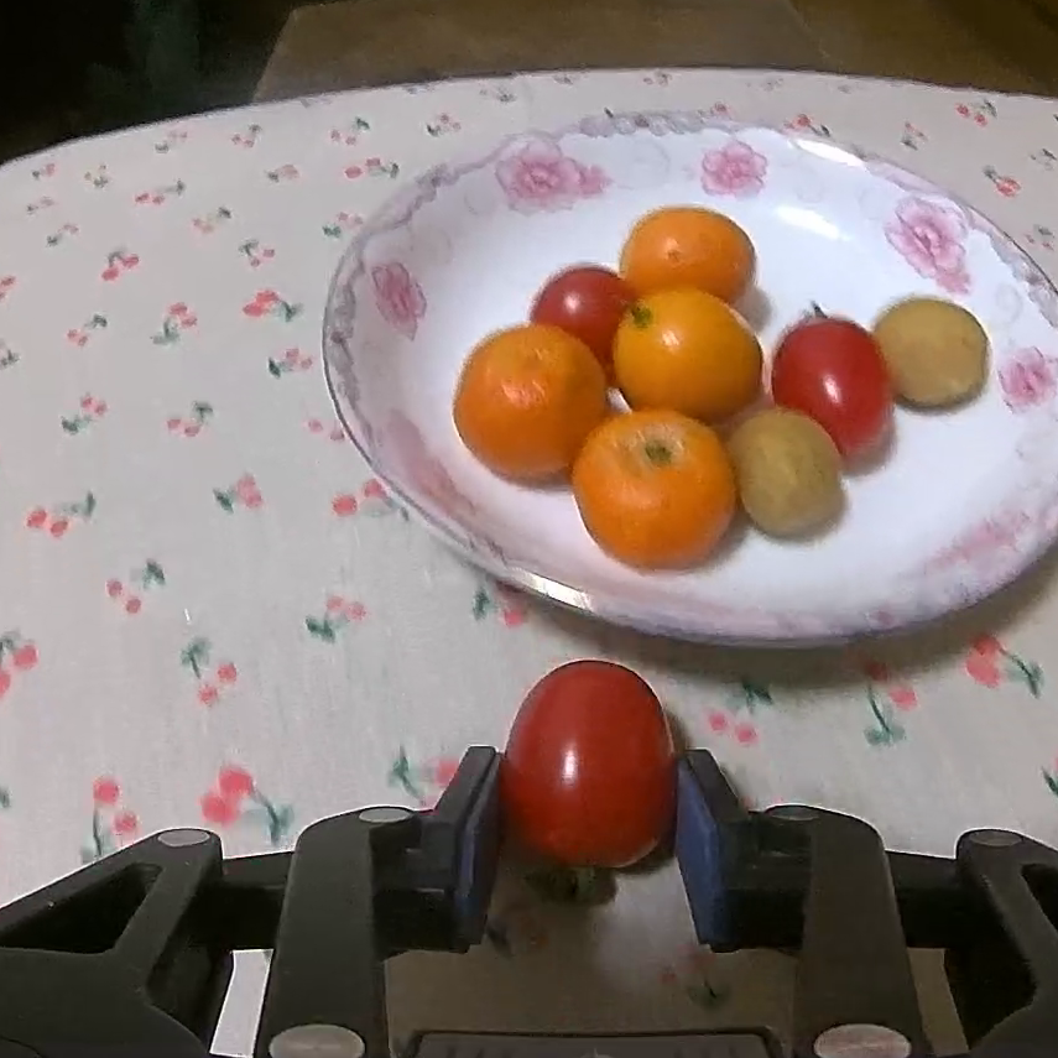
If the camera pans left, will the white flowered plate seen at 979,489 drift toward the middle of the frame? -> No.
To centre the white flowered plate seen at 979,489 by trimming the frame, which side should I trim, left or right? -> Left.
